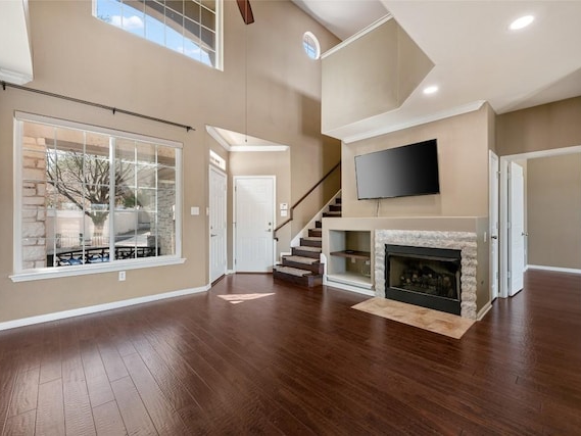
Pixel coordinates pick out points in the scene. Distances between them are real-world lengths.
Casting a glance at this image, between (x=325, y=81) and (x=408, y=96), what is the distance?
1.83 metres

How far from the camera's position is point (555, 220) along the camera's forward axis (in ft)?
20.3

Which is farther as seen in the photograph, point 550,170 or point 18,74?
point 550,170

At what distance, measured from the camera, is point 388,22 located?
3871mm

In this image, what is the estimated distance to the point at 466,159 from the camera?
12.4 feet

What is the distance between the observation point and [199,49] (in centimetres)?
468

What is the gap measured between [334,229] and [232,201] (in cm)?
239

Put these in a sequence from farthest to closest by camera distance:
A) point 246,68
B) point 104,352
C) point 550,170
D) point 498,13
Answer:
point 550,170 > point 246,68 > point 104,352 > point 498,13

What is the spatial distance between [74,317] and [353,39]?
17.9 ft

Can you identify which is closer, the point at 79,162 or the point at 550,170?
the point at 79,162

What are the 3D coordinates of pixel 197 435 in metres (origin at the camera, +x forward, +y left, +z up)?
(1.53, 0.51, -1.20)

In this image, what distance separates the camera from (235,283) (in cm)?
513

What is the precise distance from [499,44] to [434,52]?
1.69ft

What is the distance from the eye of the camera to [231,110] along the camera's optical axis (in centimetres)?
490

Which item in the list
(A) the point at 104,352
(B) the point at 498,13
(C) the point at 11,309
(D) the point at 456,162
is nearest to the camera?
(B) the point at 498,13

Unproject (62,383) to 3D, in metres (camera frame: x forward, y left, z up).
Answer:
(2.00, 1.65, -1.20)

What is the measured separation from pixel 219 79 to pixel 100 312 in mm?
3960

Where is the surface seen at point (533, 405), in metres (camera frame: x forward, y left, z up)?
(1.78, -1.54, -1.19)

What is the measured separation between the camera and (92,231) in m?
3.59

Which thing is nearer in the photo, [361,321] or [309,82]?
[361,321]

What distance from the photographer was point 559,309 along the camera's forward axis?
3.61m

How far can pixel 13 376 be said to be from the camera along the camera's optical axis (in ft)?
6.89

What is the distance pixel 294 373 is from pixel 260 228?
413cm
